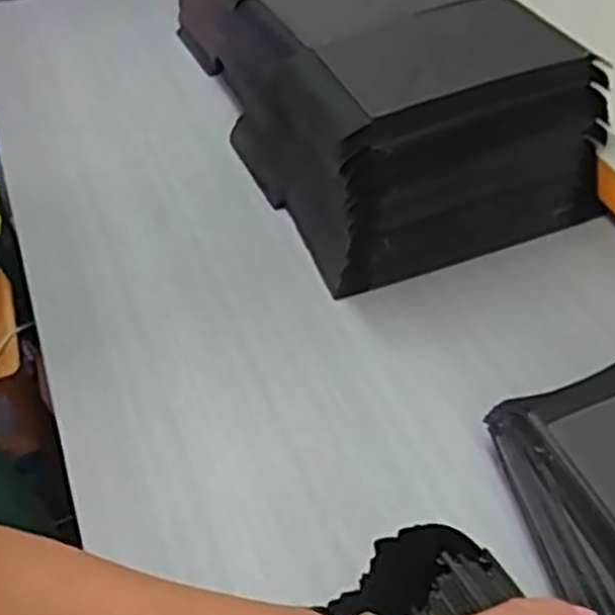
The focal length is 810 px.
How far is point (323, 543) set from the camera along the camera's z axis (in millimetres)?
615

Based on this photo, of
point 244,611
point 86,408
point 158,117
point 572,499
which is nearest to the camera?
point 244,611

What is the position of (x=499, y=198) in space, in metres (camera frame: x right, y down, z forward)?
(0.185, -0.105, 0.774)

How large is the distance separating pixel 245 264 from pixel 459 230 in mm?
219

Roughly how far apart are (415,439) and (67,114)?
0.669m

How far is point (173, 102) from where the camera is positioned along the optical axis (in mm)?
1039

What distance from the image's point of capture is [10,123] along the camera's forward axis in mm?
1044

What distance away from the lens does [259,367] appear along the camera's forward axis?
2.388 feet

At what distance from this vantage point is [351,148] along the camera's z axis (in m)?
0.705

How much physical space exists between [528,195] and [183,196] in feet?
1.236

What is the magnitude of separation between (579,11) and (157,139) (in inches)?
31.32

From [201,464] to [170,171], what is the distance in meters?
0.400

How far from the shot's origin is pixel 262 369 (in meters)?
0.725

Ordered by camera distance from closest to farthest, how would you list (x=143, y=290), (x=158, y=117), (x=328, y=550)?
(x=328, y=550)
(x=143, y=290)
(x=158, y=117)

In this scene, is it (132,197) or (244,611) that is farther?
(132,197)

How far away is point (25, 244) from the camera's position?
0.881 meters

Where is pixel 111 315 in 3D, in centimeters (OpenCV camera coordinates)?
(-18.8, 0.7, 79.2)

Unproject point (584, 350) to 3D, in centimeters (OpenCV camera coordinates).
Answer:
(24.2, 3.8, 69.9)

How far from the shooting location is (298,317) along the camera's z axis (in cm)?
76.9

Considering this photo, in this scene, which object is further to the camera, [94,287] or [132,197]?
[132,197]

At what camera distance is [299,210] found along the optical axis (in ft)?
2.785

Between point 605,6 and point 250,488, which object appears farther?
point 605,6

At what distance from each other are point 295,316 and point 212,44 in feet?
1.475
